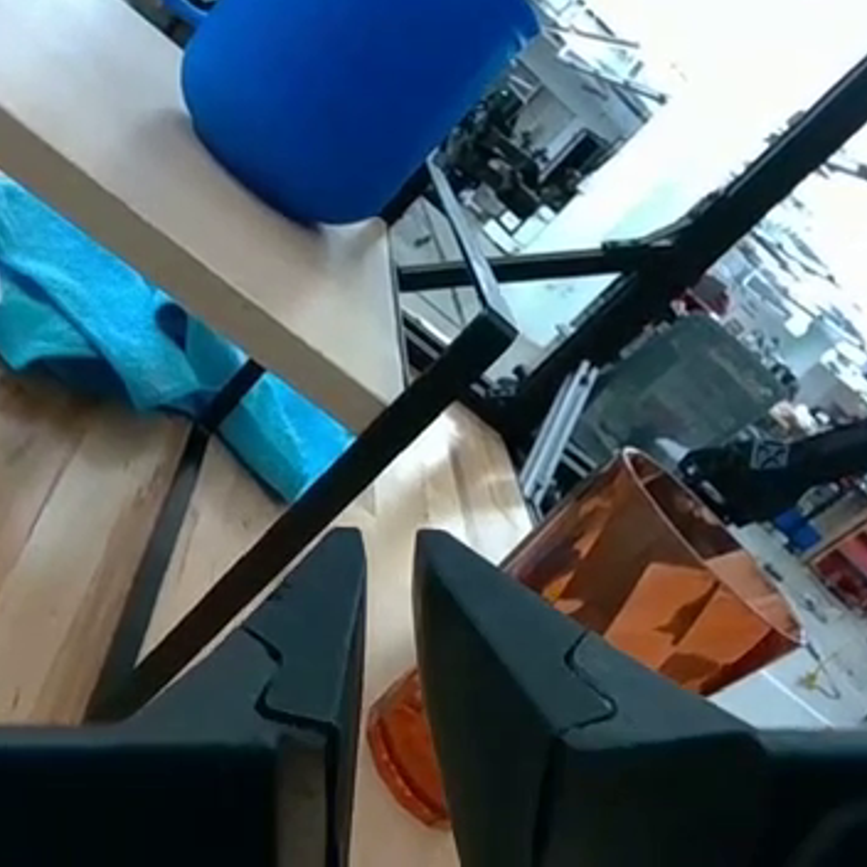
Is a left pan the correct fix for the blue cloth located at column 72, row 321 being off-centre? yes
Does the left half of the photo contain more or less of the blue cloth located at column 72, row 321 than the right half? more
